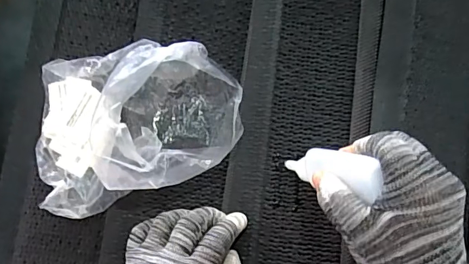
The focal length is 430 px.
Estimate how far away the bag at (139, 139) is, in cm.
37.4
